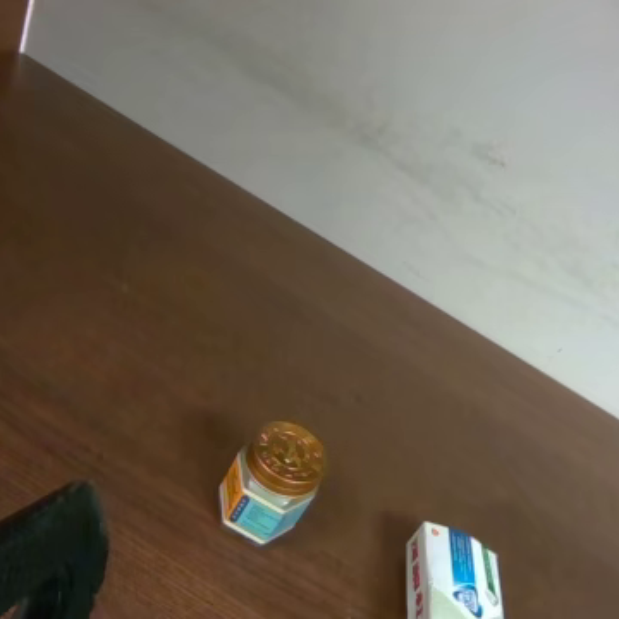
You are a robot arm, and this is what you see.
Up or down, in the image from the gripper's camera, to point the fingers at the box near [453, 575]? down
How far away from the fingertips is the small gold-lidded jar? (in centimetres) 19.0
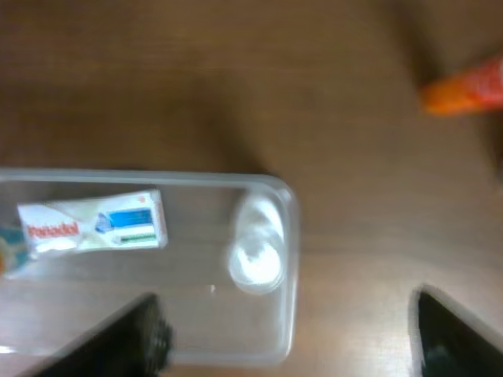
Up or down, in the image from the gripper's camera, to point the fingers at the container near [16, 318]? down
